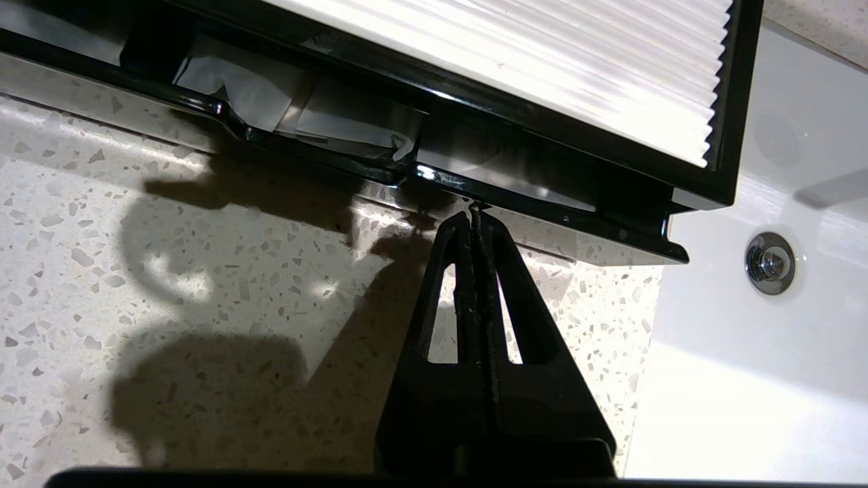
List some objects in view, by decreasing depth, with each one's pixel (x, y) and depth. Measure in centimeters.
- metal sink drain: [770, 261]; 40.4 cm
- white sink: [738, 381]; 37.6 cm
- black shelf rack: [637, 188]; 12.3 cm
- white ribbed tray: [643, 72]; 11.6 cm

